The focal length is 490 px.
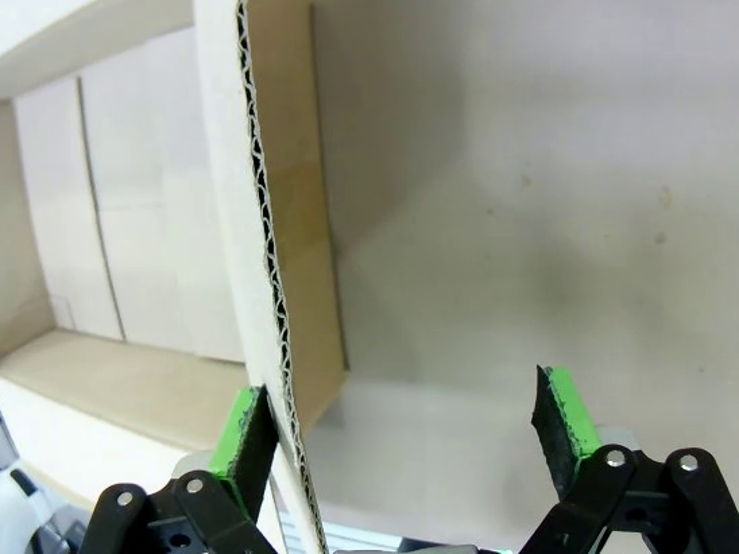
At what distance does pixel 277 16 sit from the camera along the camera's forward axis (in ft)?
0.727

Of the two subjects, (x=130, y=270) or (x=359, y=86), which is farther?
(x=130, y=270)

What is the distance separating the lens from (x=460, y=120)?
254 mm

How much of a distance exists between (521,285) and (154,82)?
0.290m

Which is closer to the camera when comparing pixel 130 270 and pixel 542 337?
pixel 542 337

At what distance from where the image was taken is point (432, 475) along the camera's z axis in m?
0.332

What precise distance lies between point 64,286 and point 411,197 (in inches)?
14.78

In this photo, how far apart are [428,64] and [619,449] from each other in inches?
8.77

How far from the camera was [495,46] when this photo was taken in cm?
23.5

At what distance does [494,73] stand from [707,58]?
0.388 ft

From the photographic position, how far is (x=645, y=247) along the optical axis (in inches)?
9.25

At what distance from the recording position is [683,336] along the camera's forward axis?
0.784ft

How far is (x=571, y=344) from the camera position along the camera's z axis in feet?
0.875

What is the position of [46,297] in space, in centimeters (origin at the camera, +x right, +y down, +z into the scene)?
(-34.8, 2.2, 44.6)

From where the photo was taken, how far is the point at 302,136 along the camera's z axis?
10.45 inches

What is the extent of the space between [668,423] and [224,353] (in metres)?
0.317

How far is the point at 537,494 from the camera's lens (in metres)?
0.305

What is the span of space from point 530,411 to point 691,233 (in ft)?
0.479

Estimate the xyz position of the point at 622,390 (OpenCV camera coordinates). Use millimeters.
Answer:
(152, 69, 262)

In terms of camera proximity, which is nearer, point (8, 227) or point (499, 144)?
point (499, 144)

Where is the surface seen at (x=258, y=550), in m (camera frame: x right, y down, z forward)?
(-0.020, 0.049, 0.076)
